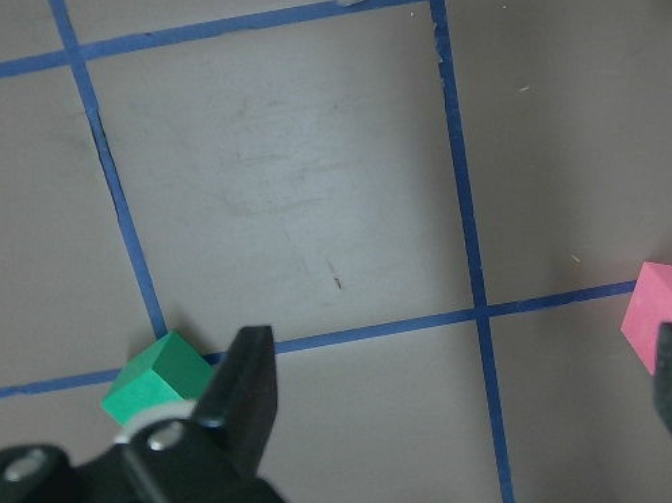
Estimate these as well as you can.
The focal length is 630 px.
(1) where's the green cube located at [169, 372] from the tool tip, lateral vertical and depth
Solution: 191 millimeters to the left; 150 millimeters down; 250 millimeters forward
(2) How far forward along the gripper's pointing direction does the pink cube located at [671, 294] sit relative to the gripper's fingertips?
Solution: ~261 millimeters
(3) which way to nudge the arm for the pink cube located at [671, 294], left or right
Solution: Right
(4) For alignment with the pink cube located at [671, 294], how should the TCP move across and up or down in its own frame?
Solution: 154 millimeters to the right; 93 millimeters down
